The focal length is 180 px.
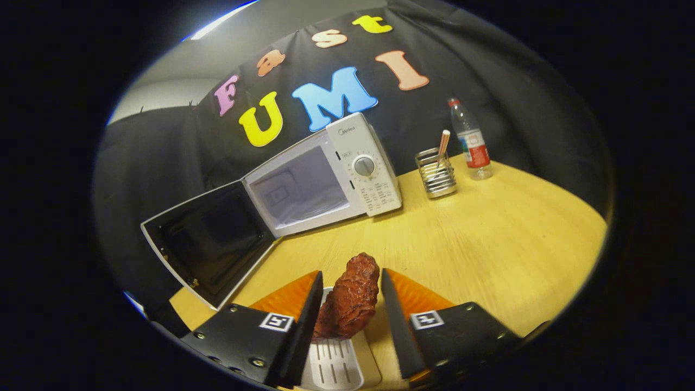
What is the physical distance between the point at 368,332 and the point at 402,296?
93mm

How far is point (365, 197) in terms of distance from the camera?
15.05 inches

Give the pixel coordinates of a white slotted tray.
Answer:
[332,365]

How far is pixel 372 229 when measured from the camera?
1.174 ft

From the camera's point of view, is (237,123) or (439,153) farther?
(237,123)

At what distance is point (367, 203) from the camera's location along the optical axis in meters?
0.389

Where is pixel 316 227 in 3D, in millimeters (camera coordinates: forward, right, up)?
(493, -104, -82)

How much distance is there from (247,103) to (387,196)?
1.048m

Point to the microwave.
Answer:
[326,179]

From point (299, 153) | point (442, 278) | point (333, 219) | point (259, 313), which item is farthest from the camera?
point (333, 219)

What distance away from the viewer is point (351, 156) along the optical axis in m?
0.341

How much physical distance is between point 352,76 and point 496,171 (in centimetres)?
74.2

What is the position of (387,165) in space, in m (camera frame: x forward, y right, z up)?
(0.361, 0.072, 0.088)

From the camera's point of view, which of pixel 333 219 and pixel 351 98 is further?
pixel 351 98

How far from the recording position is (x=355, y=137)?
0.322 metres

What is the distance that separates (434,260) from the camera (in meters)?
0.203

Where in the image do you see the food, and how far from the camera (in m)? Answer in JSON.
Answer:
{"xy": [350, 296], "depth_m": 0.117}

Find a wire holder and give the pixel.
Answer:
(436, 175)

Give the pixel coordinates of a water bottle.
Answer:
(471, 142)

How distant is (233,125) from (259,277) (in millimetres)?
1040

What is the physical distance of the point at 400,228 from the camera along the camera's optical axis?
1.043 feet

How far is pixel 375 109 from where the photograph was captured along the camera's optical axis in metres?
0.665

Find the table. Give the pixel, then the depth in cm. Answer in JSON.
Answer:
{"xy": [488, 244], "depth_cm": 17.2}
